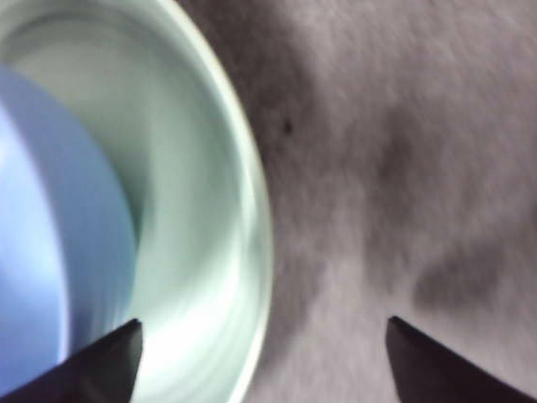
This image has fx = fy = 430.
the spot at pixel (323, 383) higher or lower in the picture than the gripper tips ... lower
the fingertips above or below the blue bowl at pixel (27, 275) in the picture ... below
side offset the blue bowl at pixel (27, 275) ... 9 cm left
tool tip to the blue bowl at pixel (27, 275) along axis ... 5 cm
